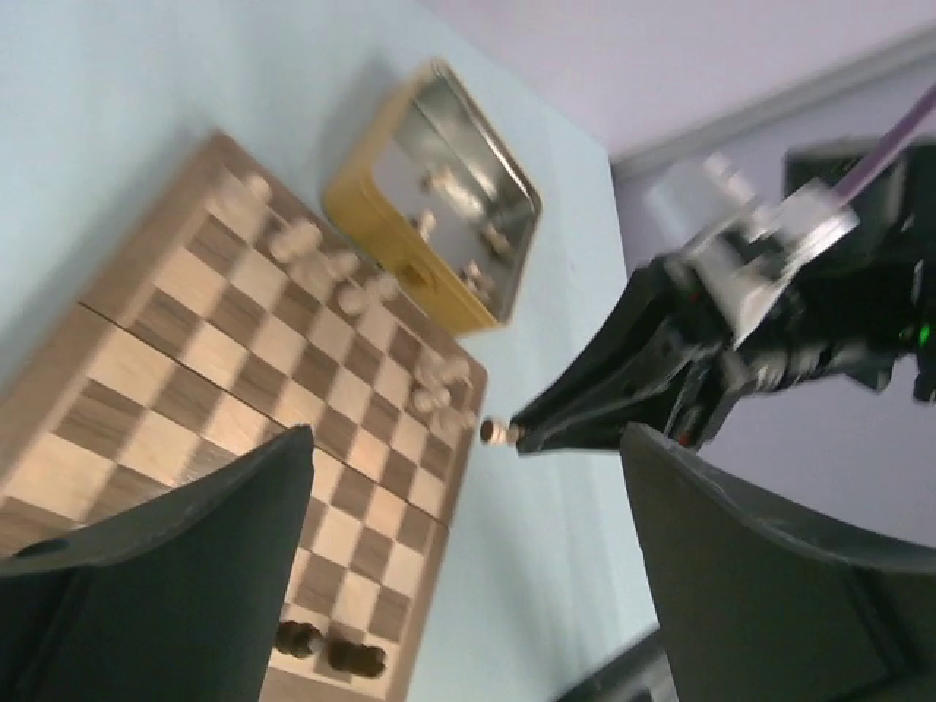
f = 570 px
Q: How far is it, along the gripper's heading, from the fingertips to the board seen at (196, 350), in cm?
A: 11.9 centimeters
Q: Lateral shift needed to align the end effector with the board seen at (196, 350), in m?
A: Left by 0.149 meters
